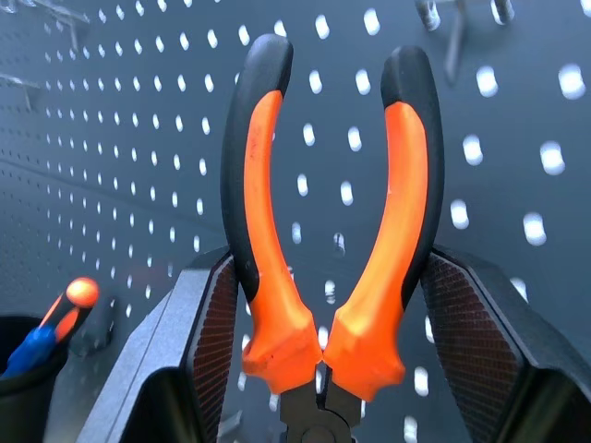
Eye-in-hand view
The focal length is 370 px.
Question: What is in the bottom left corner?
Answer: It is a black container with orange and blue items in it.

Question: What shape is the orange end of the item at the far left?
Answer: It is rounded, like a ball.

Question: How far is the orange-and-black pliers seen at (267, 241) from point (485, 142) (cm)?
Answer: Best guess: 9.3 centimeters.

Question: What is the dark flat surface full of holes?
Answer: A pegboard.

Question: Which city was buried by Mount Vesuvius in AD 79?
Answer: Pompeii.

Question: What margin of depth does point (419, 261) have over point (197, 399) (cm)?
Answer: It's 2.2 centimeters deeper.

